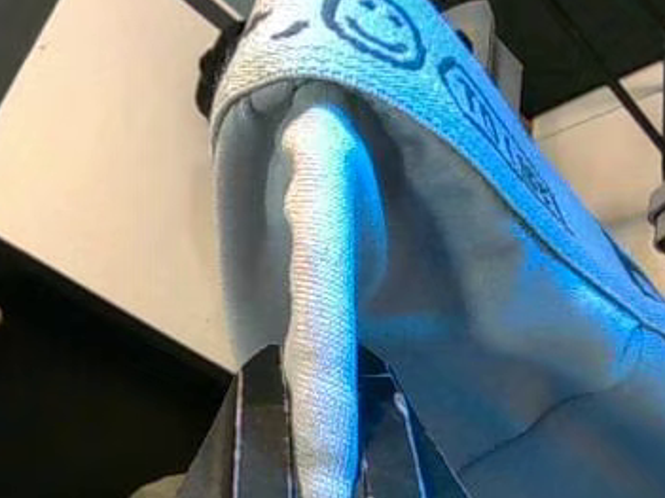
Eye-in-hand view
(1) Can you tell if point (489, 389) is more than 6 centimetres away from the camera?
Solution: Yes
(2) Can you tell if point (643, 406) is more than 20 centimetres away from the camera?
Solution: No
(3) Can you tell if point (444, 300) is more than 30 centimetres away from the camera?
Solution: No
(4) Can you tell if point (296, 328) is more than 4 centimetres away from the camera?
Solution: Yes
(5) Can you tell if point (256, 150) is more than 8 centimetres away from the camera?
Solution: Yes
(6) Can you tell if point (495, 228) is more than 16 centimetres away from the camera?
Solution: No
